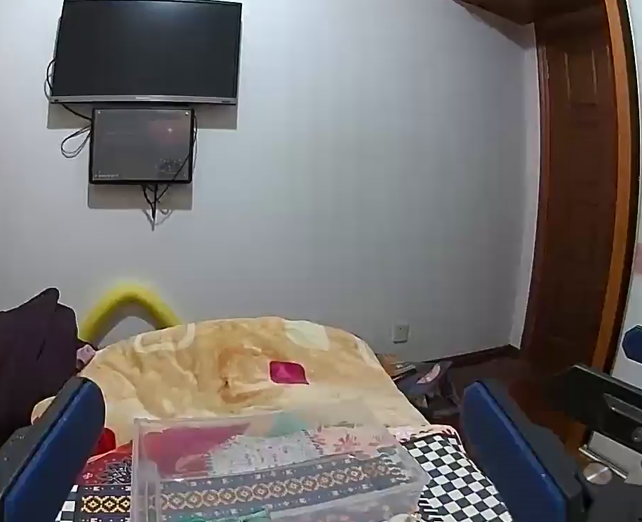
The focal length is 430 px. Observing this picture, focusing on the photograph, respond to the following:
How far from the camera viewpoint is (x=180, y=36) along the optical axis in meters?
1.428

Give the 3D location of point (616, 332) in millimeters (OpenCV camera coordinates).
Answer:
(1030, 247, 1226)

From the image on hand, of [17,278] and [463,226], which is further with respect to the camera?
[463,226]

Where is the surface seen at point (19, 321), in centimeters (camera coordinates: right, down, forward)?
(-75.1, 15.6, 88.2)

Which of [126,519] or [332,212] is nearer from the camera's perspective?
[126,519]

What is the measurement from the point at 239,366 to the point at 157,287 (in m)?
0.862

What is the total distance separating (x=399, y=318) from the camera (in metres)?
2.108

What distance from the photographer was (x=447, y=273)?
7.137 feet

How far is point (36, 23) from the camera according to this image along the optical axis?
124.5 centimetres

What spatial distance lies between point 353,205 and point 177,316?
0.890 m

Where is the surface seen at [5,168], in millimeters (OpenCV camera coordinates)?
(-1208, -359, 1310)

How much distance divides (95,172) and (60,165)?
0.568 feet

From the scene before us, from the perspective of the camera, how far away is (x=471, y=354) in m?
2.367

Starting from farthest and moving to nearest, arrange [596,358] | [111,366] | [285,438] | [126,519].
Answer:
[596,358]
[111,366]
[285,438]
[126,519]

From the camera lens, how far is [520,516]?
8.1 cm

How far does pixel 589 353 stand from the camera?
1.921 metres

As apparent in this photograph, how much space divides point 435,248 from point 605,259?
0.913m

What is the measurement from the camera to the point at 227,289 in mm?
1746

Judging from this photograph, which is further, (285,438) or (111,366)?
(111,366)

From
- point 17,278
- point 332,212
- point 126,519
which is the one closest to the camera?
point 126,519

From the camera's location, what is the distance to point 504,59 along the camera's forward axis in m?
2.135

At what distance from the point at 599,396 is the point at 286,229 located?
5.607 ft

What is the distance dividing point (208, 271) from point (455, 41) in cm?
169.5
